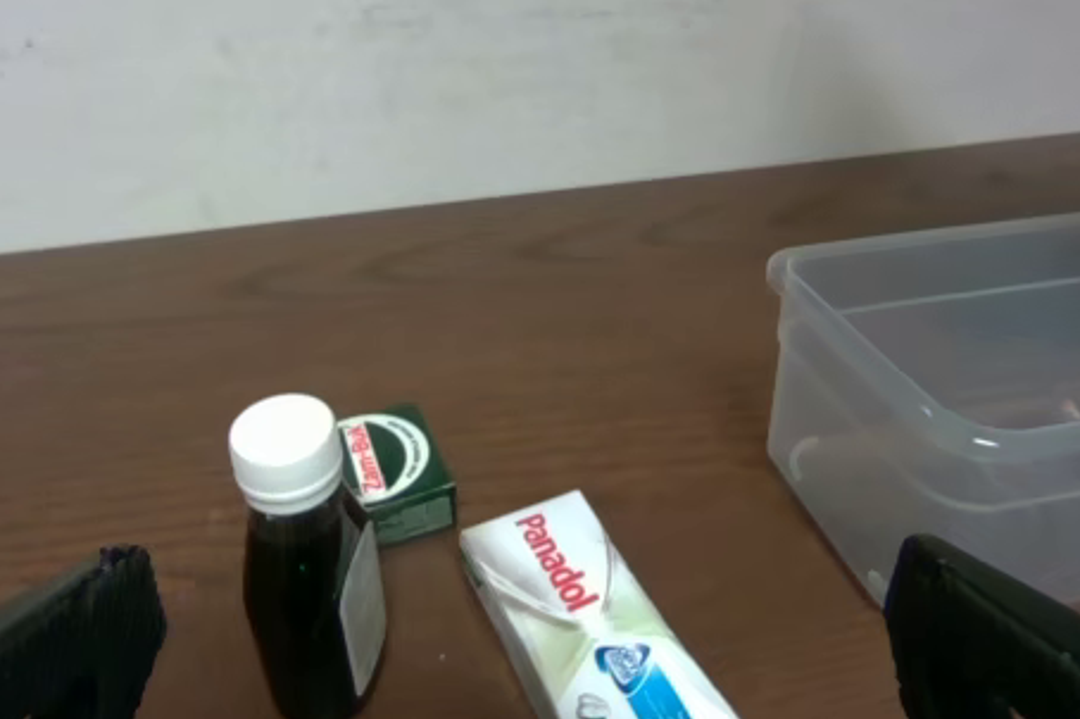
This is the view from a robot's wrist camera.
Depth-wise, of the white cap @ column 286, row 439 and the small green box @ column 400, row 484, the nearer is the white cap.
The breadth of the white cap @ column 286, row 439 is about 0.028 m.
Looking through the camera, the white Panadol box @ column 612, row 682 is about 0.230 m away.
